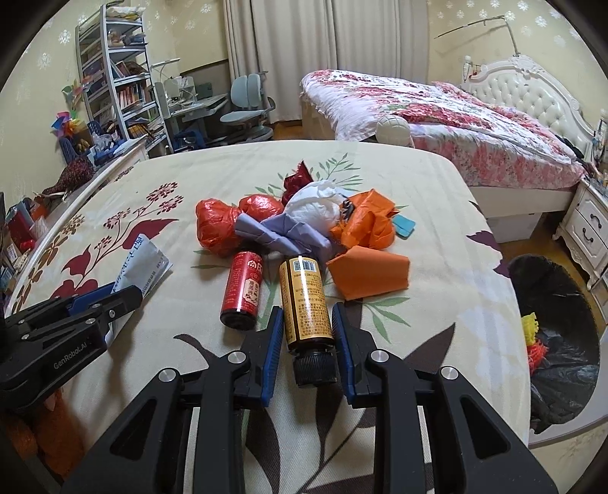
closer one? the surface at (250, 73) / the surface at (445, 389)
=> the surface at (445, 389)
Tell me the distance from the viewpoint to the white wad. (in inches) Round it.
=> 7 inches
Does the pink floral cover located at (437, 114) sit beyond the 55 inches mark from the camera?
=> no
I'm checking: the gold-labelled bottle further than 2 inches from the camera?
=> yes
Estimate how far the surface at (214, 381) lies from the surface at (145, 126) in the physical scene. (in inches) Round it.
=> 76 inches
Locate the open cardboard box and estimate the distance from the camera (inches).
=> I can't answer that: there isn't an open cardboard box in the photo.
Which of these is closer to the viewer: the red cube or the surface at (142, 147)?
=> I don't see a red cube.
